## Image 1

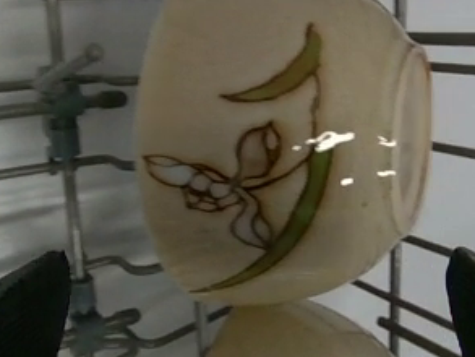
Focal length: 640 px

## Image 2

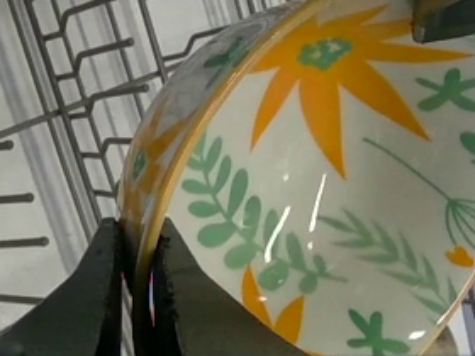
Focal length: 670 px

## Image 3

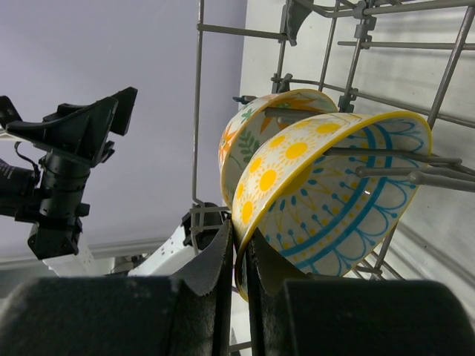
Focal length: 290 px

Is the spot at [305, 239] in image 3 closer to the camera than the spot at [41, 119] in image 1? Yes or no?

yes

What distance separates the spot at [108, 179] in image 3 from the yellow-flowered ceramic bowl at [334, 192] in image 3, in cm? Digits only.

71.7

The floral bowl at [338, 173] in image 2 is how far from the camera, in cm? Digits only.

20.2

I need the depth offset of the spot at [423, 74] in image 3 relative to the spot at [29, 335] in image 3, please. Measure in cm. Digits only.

18.7

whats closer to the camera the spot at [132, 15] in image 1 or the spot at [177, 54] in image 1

spot at [177, 54] in image 1

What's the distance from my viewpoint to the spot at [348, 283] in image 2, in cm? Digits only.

20.3

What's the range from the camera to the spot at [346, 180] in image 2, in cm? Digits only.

20.3

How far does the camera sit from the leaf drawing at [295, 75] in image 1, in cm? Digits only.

16.7

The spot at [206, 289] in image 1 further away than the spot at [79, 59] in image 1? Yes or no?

no

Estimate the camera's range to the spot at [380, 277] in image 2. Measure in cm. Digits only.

20.3

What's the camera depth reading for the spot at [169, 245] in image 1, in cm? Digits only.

17.9

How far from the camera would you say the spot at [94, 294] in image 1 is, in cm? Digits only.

24.5

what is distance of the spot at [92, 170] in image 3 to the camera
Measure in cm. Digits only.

75.1

